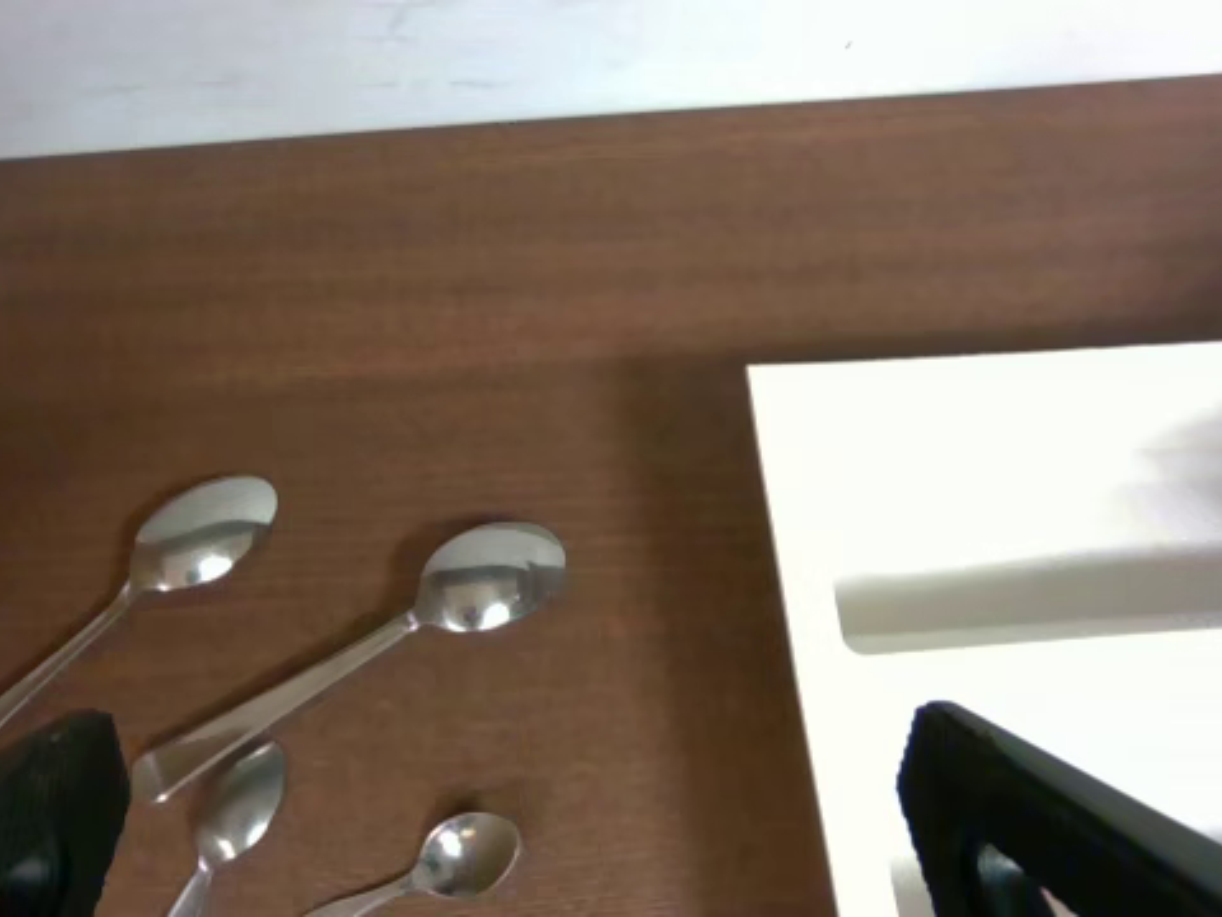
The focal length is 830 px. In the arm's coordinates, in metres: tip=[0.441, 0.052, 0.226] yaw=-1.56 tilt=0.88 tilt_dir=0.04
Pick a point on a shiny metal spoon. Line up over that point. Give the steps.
Shiny metal spoon: at (202, 531)
Going straight down, the gripper lands at: (531, 808)
Gap right in the picture ≈ -0.138 m
Gap up in the picture ≈ 0.104 m
Picture right, in the arm's axes = (cos(yaw), sin(yaw)) = (cos(-1.56), sin(-1.56)) = (0.011, -1.000)
Picture up, in the arm's axes = (-sin(yaw), cos(yaw)) = (1.000, 0.011)
Move = gap right × picture right + gap up × picture up = -0.138 × (0.011, -1.000) + 0.104 × (1.000, 0.011) = (0.102, 0.139) m
Goal = tip + move = (0.441, 0.052) + (0.102, 0.139) = (0.543, 0.191) m
Length of the move = √(0.102² + 0.139²) = 0.172 m
Already lined up (within 0.02 m)? 0.172 ≥ 0.02, so no
